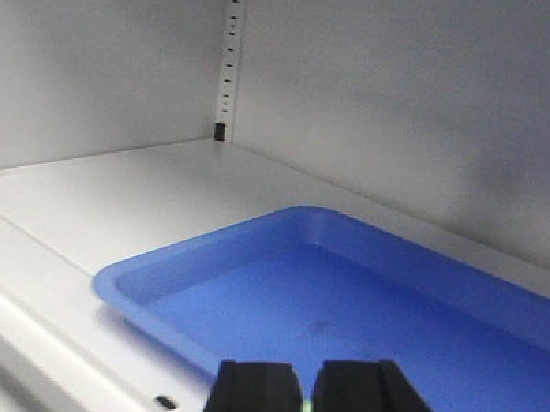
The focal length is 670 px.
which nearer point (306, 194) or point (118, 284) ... Point (118, 284).
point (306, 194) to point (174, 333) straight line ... 0.374 m.
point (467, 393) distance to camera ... 0.429 m.
